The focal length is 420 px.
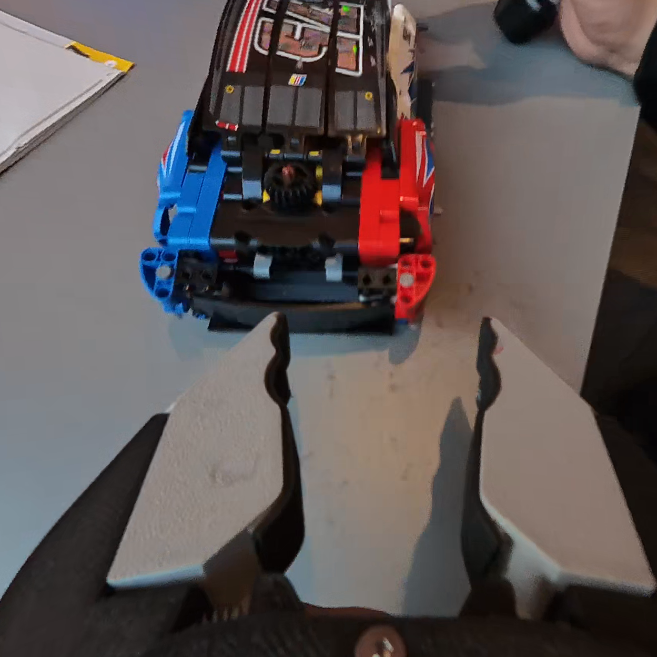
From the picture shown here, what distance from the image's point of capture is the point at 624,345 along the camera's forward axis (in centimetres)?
29.2

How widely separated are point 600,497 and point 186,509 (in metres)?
0.070

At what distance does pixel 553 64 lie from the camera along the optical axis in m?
0.291

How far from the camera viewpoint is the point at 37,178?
0.895ft

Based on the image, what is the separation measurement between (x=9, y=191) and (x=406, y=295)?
0.236 metres

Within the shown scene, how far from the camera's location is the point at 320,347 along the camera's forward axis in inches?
8.02

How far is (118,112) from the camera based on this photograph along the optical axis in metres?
0.296

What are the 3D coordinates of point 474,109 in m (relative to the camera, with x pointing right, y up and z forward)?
(0.099, 0.140, 0.275)

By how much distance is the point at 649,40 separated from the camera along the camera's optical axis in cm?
23.8

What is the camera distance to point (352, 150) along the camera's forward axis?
18.1 centimetres

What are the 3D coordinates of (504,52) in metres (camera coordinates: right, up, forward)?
(0.129, 0.194, 0.301)

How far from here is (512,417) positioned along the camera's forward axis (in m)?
0.084

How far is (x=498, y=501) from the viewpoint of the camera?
0.067 m

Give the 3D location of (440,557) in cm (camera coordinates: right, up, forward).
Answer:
(4.5, -9.0, 15.4)

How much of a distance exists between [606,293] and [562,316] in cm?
16.5
